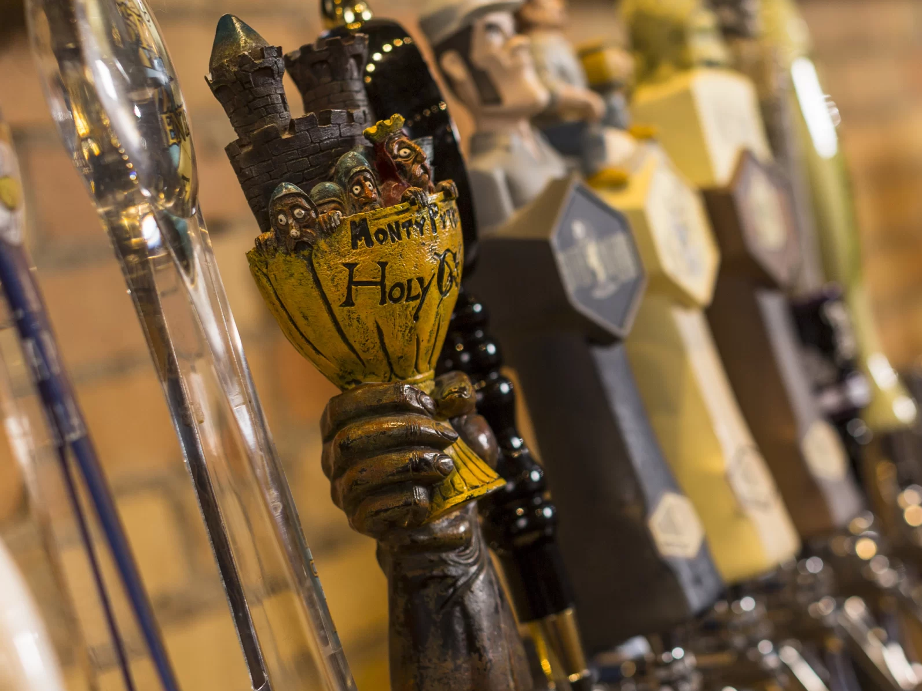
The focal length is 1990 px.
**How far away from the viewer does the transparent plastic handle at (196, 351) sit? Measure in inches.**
approximately 26.4 inches

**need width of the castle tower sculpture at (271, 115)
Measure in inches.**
approximately 2.4 inches

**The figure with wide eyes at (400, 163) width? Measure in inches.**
approximately 0.7 inches

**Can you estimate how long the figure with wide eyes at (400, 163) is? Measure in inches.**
approximately 1.2 inches

